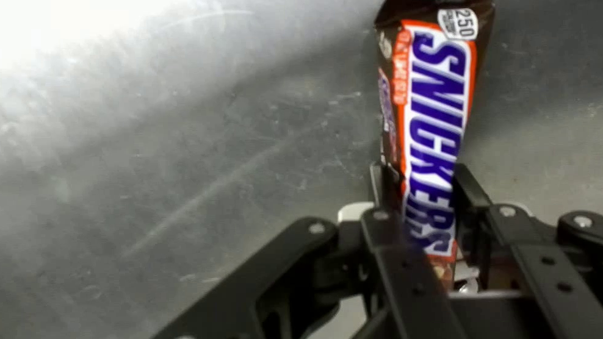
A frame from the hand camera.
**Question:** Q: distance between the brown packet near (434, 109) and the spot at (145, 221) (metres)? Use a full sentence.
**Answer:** The direct distance between the brown packet near (434, 109) and the spot at (145, 221) works out to 0.13 metres.

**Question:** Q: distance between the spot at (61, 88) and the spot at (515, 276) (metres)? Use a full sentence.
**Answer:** The direct distance between the spot at (61, 88) and the spot at (515, 276) works out to 0.16 metres.

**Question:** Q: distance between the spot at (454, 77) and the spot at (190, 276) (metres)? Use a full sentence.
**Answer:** The direct distance between the spot at (454, 77) and the spot at (190, 276) works out to 0.14 metres.

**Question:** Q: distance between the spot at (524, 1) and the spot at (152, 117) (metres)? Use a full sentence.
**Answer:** The direct distance between the spot at (524, 1) and the spot at (152, 117) works out to 0.14 metres.

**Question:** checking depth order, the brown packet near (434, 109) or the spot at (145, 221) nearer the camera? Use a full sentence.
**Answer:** Of the two, the brown packet near (434, 109) and the spot at (145, 221), the one nearest the camera is the brown packet near (434, 109).

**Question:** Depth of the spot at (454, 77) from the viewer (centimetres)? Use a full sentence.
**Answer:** Along the camera's viewing axis, the spot at (454, 77) is 13 centimetres out.

